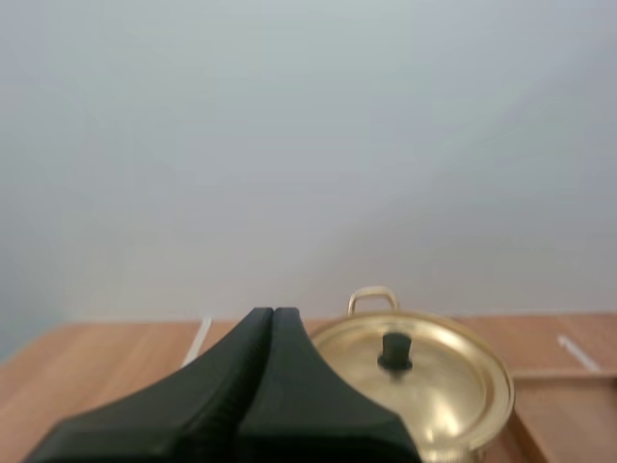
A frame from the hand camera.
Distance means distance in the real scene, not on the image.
* **measured distance the point at [264, 90] to the point at [548, 154]:** 34 centimetres
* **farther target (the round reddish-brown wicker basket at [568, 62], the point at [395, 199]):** not visible
* **pixel of the pot:** [424, 387]
